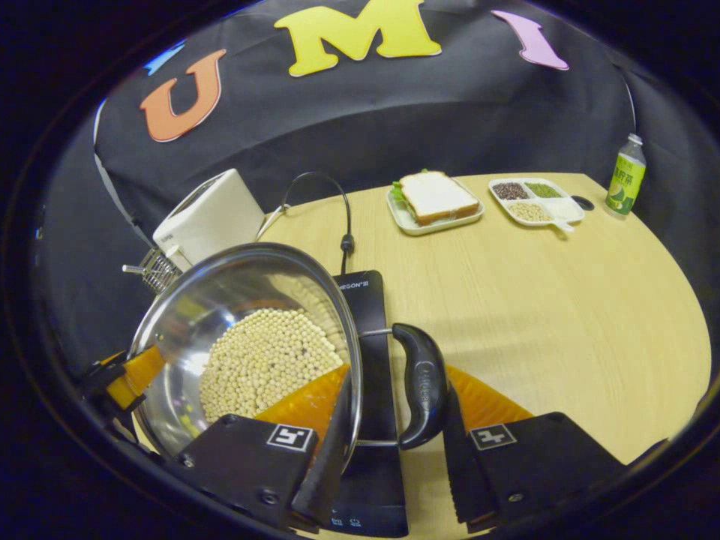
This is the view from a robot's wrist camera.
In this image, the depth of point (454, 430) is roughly 3 in.
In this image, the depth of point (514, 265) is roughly 11 in.
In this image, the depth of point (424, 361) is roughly 4 in.
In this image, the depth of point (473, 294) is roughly 10 in.
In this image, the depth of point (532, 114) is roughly 15 in.
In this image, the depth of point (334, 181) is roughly 22 in.
